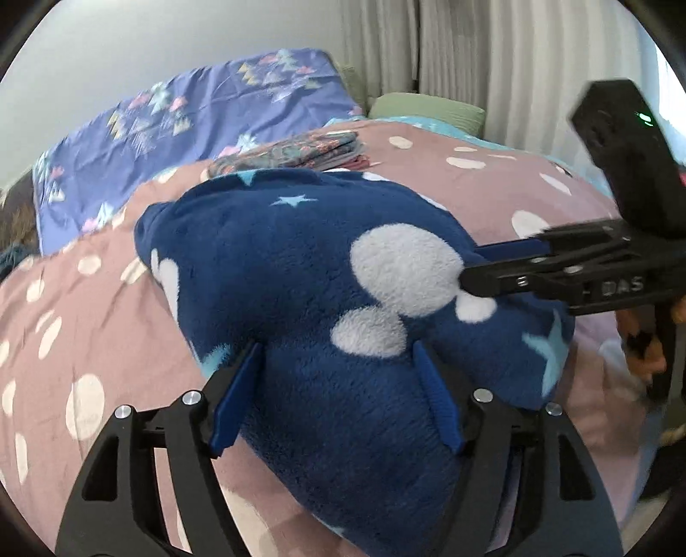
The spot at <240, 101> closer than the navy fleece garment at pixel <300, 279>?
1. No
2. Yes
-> 1
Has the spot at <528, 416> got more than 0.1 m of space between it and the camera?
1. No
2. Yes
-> 1
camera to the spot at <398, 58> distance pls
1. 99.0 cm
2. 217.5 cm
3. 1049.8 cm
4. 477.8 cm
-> 1
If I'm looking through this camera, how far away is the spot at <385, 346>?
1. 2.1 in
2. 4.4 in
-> 2
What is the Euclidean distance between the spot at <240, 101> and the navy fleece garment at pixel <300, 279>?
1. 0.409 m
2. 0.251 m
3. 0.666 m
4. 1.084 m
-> 4
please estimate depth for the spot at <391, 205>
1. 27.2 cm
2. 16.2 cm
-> 2
